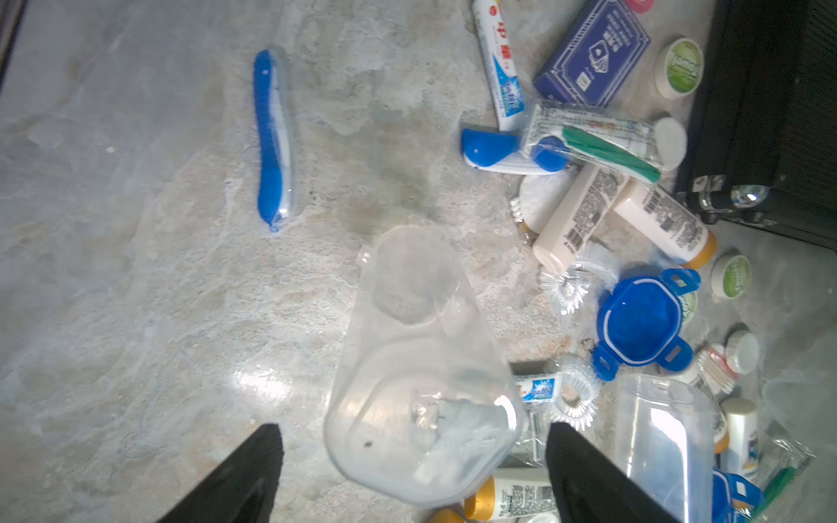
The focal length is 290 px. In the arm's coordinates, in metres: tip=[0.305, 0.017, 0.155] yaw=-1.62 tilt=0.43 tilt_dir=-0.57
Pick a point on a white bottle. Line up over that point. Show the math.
White bottle: pixel (600, 182)
Going straight down, the gripper lands at: (371, 313)
Gap right in the image ≈ 0.190 m
Gap up in the image ≈ 0.100 m
Image right, in the arm's axes = (cos(yaw), sin(yaw)) = (cos(-1.62), sin(-1.62)) = (-0.049, -0.999)
Image up, in the arm's axes = (-sin(yaw), cos(yaw)) = (0.999, -0.049)
Move = gap right · image right + gap up · image up = 0.190 · (-0.049, -0.999) + 0.100 · (0.999, -0.049) = (0.091, -0.195) m
New position = tip + move = (0.305, 0.017) + (0.091, -0.195) = (0.396, -0.178) m
Distance to move = √(0.091² + (-0.195)²) = 0.215 m
Lined up before the move (within 0.02 m)? 0.215 ≥ 0.02, so no
